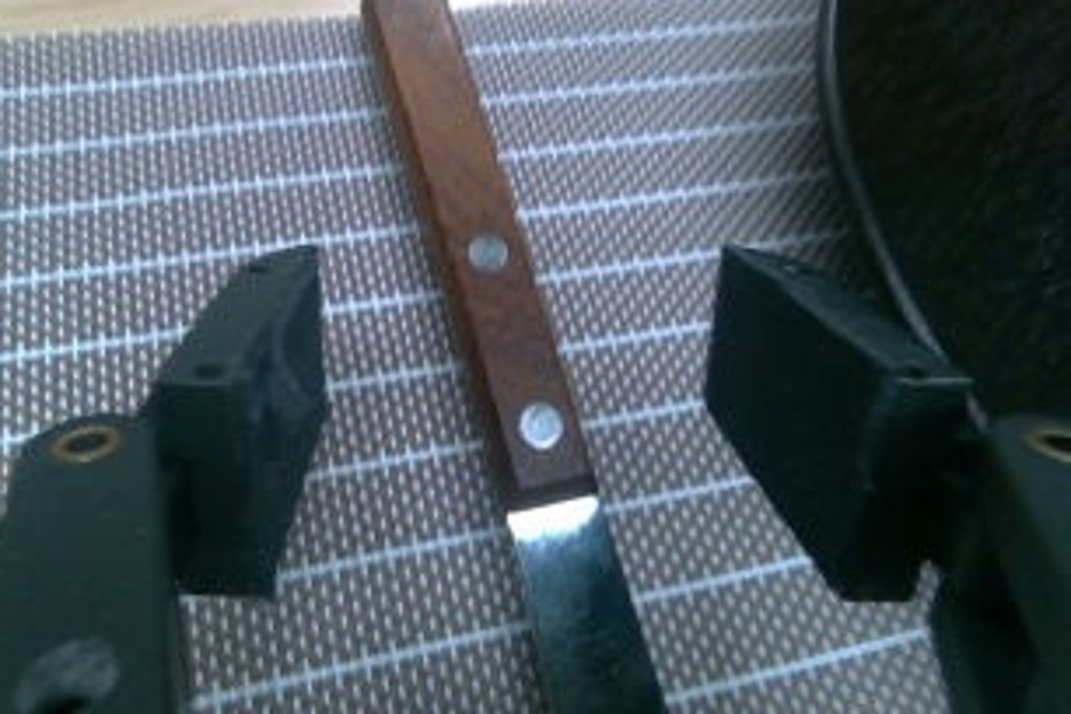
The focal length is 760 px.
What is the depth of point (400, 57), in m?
0.134
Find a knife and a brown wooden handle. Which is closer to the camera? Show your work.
Knife: at (593, 652), depth: about 9.6 cm
Brown wooden handle: at (460, 180), depth: about 12.3 cm
Depths: 9.6 < 12.3
Closer: knife
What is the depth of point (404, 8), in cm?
13.9
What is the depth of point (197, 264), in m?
0.122
